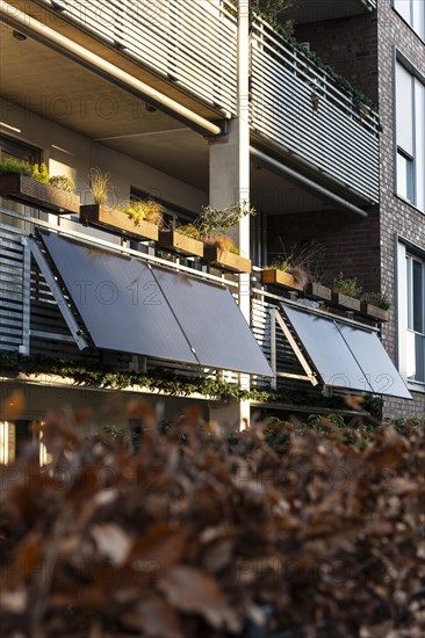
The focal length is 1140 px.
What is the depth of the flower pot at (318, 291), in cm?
1659.4
